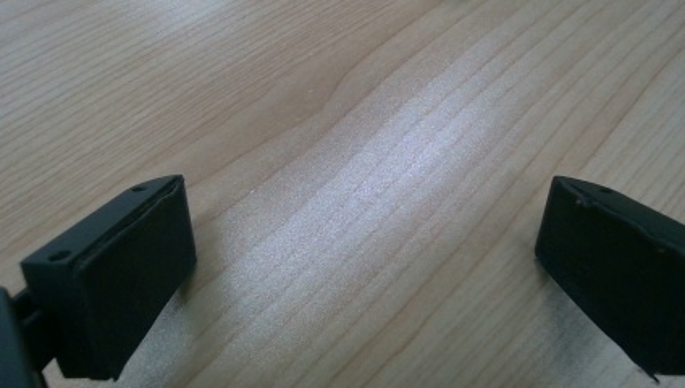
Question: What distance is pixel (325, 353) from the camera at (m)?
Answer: 0.087 m

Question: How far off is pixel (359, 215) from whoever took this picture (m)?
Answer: 0.101 m

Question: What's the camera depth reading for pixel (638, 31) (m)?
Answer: 0.130 m

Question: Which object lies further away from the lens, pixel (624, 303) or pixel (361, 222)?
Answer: pixel (361, 222)

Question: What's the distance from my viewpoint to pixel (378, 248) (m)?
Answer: 0.097 m

